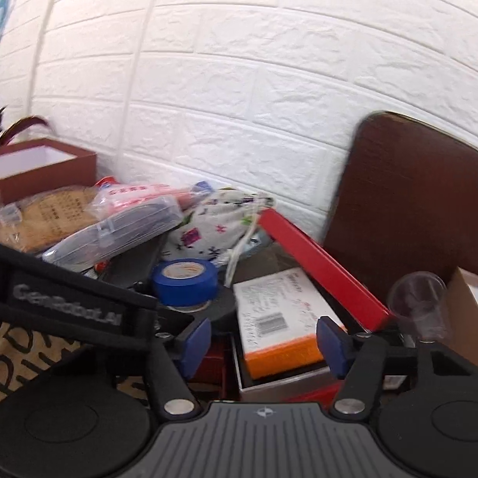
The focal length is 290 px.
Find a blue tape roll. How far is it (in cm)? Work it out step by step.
Position in the image: (182, 283)
Edges: (153, 284), (217, 280)
Size in pixels = sqrt((217 - 153)^2 + (284 - 280)^2) = 64 px
Real size: about 5.2 cm
Distance = focal length * real size / size in pixels = 290 * 5.2 / 64 = 23.6 cm
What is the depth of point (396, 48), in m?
0.234
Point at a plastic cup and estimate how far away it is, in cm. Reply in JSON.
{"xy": [416, 301], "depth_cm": 25.5}
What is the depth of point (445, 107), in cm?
24.3
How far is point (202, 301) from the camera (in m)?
0.226
